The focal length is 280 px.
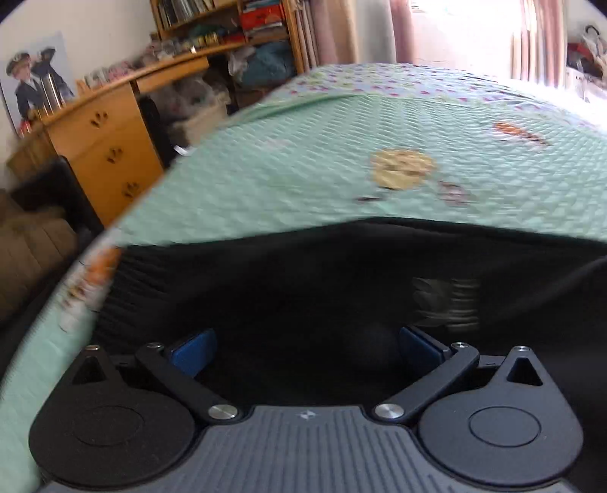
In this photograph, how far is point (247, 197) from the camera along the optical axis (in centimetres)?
25.7

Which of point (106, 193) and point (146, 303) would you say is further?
point (106, 193)

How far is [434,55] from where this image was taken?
4.732 ft

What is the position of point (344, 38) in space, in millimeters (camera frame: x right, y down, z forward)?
(248, -1490, 1443)

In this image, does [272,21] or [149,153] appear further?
[272,21]

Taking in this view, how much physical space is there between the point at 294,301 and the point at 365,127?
29.5 cm

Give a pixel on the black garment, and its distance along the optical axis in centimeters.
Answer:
[304,273], 17.6 centimeters

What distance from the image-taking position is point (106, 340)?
6.32 inches

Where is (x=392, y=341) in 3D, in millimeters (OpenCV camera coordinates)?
(45, 43, 143)

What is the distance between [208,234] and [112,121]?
91.2 centimetres

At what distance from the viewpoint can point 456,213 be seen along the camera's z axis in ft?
0.675

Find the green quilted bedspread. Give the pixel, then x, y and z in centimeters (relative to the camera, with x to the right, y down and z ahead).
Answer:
(304, 159), at (-0.3, -11.2, 29.9)

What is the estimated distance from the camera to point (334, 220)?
0.711ft

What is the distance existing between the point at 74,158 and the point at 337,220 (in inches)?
35.59

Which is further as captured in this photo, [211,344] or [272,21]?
[272,21]

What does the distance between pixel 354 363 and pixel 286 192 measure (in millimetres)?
171

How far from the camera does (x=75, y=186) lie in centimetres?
54.9

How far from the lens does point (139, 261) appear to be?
0.213m

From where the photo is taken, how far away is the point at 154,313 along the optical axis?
173mm
